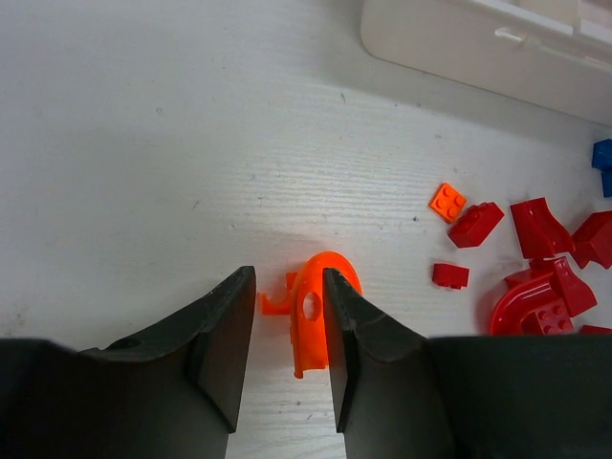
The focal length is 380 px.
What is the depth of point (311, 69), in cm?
18.9
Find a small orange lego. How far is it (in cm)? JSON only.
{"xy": [447, 203], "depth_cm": 19.9}
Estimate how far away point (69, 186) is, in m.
0.16
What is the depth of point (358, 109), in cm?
19.3
